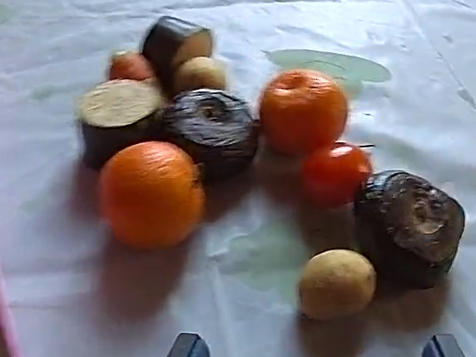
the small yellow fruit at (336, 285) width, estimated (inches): 1.1
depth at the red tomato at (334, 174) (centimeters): 20.4
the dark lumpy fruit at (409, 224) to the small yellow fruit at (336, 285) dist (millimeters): 38
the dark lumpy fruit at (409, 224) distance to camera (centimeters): 18.9
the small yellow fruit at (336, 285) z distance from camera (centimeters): 17.1
